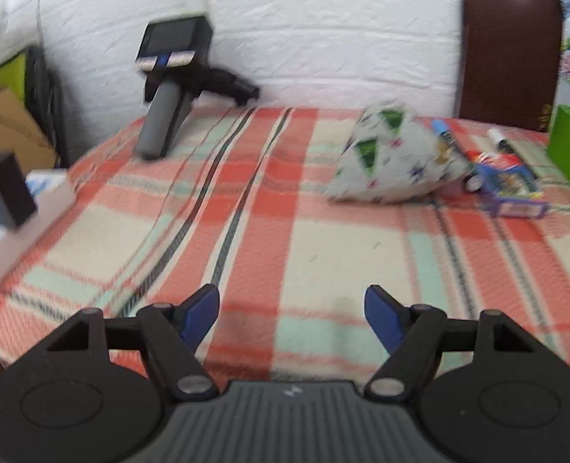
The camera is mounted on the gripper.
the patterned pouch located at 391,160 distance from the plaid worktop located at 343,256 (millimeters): 80
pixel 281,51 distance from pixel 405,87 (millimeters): 186
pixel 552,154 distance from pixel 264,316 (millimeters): 380
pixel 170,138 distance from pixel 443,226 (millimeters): 289
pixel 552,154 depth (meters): 0.289
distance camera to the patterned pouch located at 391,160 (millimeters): 222
